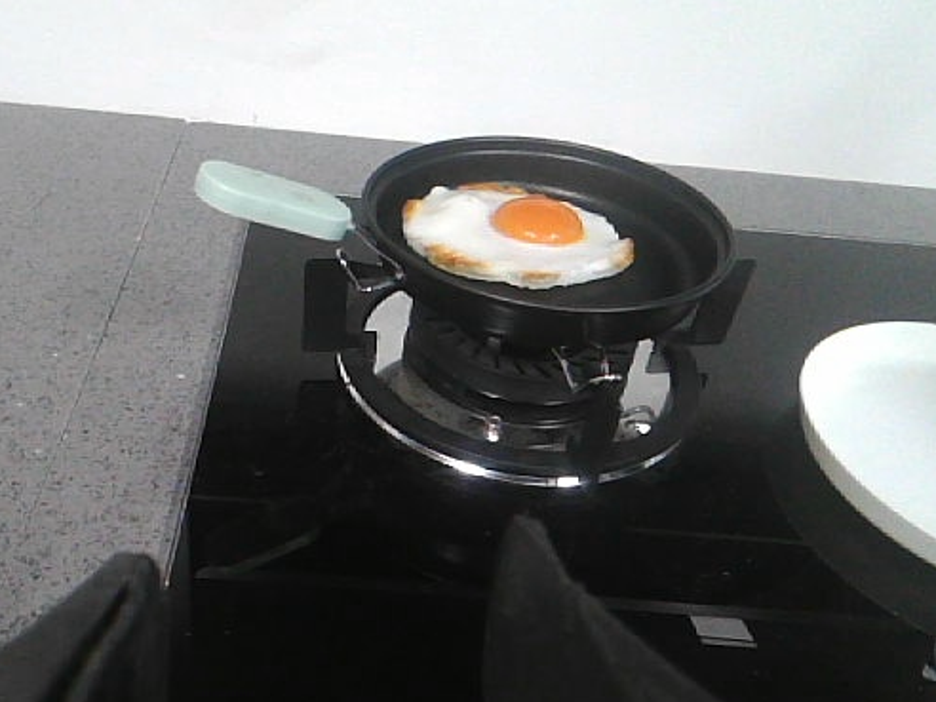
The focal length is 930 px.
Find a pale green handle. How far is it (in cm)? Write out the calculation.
Position in the image: (246, 195)
Edge pixels: (197, 180), (351, 222)
Size in pixels = √((351 - 197)² + (222 - 180)²) = 160 px
Real size ≈ 6.2 cm
Depth = focal length · real size / size in pixels = 930 · 6.2 / 160 = 36.0 cm
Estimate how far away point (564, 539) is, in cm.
38.1
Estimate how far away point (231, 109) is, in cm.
66.6
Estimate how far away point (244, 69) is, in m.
0.647
